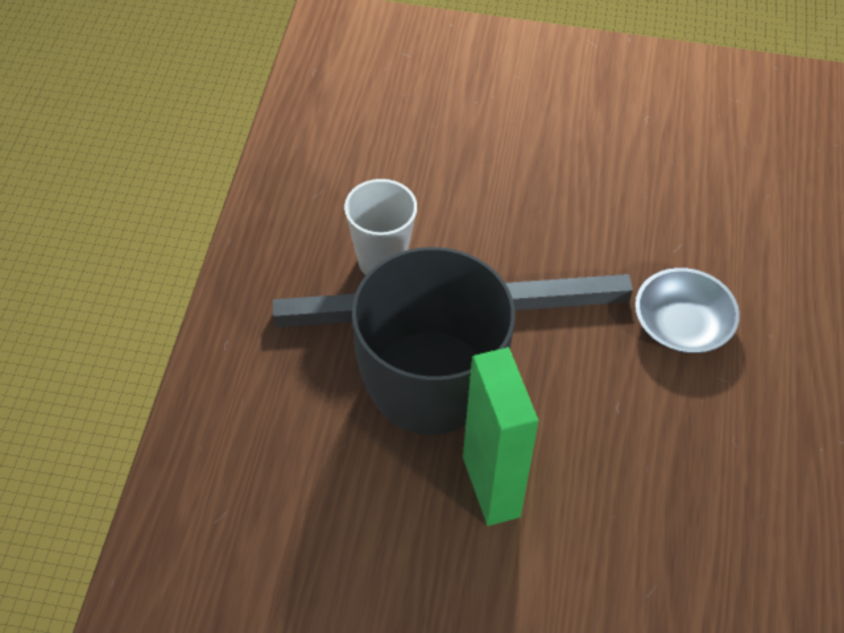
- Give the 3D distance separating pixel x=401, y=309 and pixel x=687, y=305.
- Around 24 cm.
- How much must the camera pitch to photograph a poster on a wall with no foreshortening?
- Around 55 deg.
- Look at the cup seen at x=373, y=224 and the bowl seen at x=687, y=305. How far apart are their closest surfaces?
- Around 19 cm.
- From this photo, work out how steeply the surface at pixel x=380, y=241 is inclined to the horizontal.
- Around 83 deg.
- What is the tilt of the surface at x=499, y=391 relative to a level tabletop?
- Around 0 deg.
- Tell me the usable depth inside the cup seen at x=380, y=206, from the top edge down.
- Around 7 cm.
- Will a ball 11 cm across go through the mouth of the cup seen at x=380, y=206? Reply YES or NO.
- NO.
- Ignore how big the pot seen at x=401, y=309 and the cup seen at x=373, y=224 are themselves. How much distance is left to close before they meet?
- Around 4 cm.
